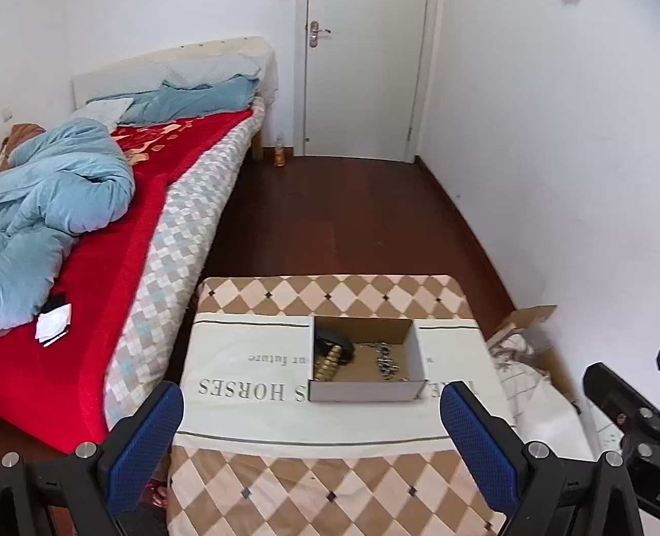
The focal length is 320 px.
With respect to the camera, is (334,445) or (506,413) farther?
(506,413)

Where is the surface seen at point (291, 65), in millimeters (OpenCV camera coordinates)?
(-234, -1384, 1804)

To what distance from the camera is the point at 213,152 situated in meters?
1.134

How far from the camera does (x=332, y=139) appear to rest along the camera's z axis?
7.287 ft

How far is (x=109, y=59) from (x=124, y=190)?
1896 mm

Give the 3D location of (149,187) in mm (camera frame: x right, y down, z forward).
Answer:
(-530, -251, 804)

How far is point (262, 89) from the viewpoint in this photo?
181.5cm

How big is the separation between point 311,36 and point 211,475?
2.262 m

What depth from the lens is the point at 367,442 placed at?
419 millimetres

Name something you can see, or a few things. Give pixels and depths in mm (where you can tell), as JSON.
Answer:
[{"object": "bed", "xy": [68, 272], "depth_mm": 561}, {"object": "cloth-covered table", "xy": [334, 507], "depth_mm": 340}, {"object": "silver chain", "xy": [387, 362]}, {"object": "closed door", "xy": [364, 52], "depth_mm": 1769}, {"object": "open cardboard box", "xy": [367, 390], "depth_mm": 440}, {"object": "wooden bead bracelet", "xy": [327, 364]}]

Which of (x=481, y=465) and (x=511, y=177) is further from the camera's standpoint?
(x=511, y=177)

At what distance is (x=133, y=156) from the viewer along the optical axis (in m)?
1.139

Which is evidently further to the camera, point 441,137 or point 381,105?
point 381,105

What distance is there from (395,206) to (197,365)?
155.6cm

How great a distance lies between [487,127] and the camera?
132.4 centimetres

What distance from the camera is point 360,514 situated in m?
0.334

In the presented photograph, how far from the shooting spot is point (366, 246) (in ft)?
4.951

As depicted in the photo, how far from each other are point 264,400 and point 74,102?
8.638 ft
